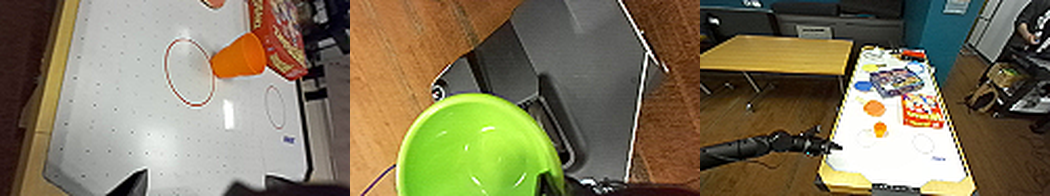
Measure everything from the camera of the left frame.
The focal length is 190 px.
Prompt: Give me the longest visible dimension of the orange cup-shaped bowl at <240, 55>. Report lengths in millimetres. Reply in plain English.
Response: Looks like 98 mm.

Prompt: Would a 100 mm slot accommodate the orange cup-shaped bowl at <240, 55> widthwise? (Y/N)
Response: Y

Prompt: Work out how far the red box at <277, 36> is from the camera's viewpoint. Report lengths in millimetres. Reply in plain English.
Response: I'd say 522 mm.

